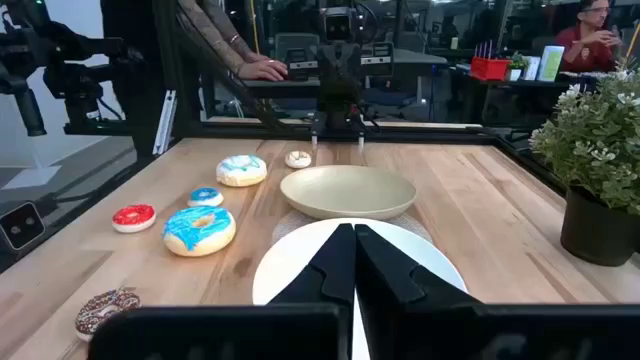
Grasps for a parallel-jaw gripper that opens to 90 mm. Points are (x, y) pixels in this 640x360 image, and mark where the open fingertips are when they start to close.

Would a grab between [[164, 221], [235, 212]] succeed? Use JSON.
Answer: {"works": false, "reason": "slips"}

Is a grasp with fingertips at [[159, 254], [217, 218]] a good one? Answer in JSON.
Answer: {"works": true}

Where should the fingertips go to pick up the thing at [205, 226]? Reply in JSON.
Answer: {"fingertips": [[161, 246], [239, 229]]}

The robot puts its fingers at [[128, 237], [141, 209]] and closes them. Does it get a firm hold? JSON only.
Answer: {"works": true}

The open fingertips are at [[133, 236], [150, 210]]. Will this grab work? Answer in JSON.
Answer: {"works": true}

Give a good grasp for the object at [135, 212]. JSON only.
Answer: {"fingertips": [[105, 230], [164, 215]]}

